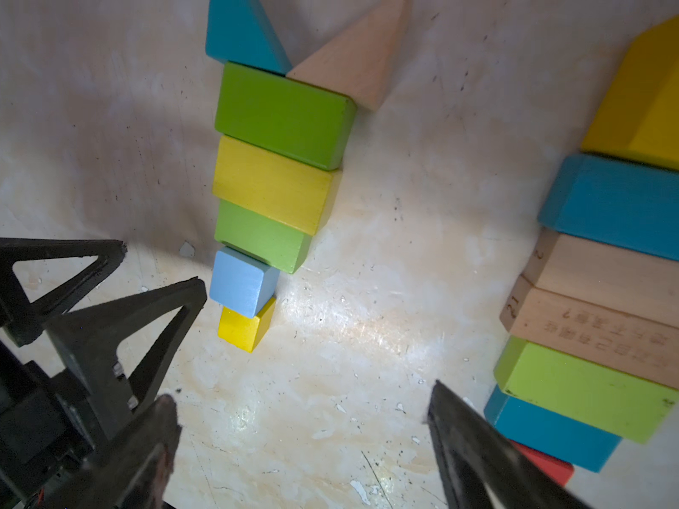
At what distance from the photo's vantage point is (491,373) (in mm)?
175

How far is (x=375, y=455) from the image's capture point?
0.675 feet

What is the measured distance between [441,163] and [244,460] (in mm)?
255

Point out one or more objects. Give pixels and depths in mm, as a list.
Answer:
- teal wedge (241, 35): 122 mm
- lime brick (581, 388): 153 mm
- wood wedge (355, 61): 118 mm
- plain wood brick (620, 274): 137 mm
- yellow brick (273, 185): 137 mm
- teal brick (633, 211): 129 mm

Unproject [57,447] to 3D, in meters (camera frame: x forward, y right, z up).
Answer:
(0.108, -0.118, -0.076)

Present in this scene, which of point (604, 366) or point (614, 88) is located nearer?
point (614, 88)

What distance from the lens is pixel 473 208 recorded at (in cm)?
15.3

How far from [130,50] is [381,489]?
12.59 inches

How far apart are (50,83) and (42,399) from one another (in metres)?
0.20

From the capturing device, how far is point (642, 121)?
109 millimetres

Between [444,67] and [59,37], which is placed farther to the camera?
[59,37]

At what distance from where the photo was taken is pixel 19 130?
0.614 feet

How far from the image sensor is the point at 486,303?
0.539ft

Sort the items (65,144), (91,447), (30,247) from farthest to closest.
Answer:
(65,144) → (30,247) → (91,447)

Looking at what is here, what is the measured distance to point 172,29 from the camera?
151mm

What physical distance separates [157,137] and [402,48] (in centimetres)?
15.3

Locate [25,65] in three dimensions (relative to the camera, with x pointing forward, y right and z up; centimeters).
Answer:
(17.2, -22.4, 12.6)

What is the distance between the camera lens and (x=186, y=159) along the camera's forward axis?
0.17 m
